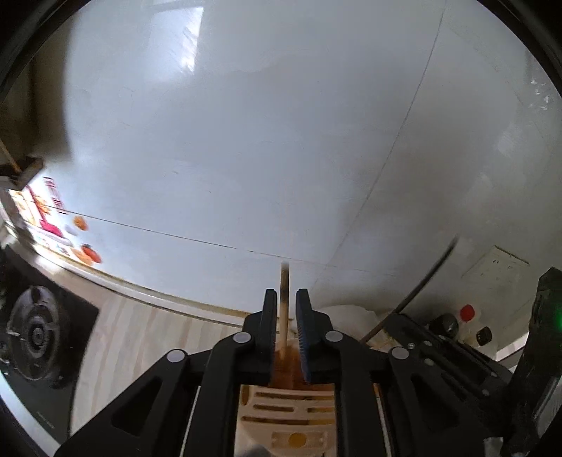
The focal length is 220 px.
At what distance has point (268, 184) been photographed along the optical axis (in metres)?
0.187

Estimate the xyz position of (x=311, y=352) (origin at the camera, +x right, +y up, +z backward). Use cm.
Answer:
(0.6, -4.3, -7.5)

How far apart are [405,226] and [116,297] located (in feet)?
1.768

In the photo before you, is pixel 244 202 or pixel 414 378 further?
pixel 244 202

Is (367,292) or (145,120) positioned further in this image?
(367,292)

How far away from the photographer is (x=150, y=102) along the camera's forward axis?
4.80 inches

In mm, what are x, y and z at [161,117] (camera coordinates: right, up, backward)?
(-114, 105, -134)

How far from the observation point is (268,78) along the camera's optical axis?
0.398 feet

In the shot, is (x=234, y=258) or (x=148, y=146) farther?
(x=234, y=258)

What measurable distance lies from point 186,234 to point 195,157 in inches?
4.00

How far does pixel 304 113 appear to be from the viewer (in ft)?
0.465

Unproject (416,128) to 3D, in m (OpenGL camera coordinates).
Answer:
(0.102, 0.095, -0.142)

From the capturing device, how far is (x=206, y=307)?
350mm

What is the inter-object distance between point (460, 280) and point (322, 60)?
0.387 m

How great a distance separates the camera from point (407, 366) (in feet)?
0.203

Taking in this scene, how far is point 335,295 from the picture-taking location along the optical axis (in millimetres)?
316

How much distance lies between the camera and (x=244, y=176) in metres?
0.181

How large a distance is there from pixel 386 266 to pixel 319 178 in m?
0.159

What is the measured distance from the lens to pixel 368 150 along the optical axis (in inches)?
6.37

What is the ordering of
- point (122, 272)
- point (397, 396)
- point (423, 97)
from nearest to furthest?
point (397, 396), point (423, 97), point (122, 272)

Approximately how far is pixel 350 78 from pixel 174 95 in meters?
0.137

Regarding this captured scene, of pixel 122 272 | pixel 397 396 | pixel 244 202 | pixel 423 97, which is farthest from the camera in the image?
pixel 122 272

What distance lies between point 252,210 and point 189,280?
0.178 metres
